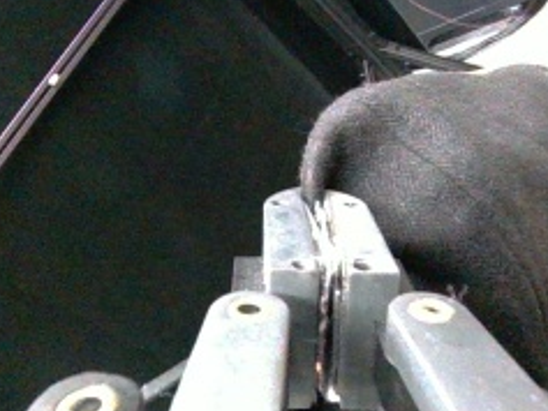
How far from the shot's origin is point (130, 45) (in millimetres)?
1356

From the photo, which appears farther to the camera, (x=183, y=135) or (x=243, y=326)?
(x=183, y=135)

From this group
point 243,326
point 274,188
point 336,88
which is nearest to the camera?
point 243,326

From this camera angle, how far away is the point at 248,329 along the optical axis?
0.070 meters

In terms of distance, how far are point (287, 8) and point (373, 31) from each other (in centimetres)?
32.6

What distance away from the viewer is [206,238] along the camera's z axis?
57.16 inches

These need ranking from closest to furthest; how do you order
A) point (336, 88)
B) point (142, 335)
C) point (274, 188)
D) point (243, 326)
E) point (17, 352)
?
1. point (243, 326)
2. point (17, 352)
3. point (142, 335)
4. point (274, 188)
5. point (336, 88)

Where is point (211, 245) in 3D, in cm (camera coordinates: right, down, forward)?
(-18.1, 11.7, 145.9)

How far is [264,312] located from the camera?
0.073 meters

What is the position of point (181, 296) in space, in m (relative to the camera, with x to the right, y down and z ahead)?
(-0.259, 0.254, 1.405)

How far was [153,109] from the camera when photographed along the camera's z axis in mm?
1385

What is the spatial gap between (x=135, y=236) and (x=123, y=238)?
0.102 feet

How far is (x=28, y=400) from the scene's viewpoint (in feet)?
3.909

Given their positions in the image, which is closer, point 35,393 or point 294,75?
point 35,393

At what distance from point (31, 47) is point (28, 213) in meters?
0.409

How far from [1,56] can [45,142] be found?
8.72 inches

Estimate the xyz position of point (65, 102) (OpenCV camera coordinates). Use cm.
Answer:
(-52.7, -26.1, 125.9)

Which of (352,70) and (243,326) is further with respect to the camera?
(352,70)

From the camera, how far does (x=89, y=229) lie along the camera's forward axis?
1279 millimetres

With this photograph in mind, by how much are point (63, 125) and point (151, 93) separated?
10.08 inches

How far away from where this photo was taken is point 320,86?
1.709 m

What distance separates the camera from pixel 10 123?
1172 millimetres

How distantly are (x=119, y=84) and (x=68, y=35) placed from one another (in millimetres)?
170
